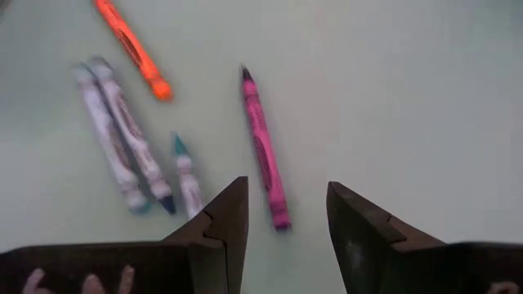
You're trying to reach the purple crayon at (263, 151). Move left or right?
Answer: left
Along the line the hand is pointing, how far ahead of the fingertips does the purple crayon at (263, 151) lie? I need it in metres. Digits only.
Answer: 0.036
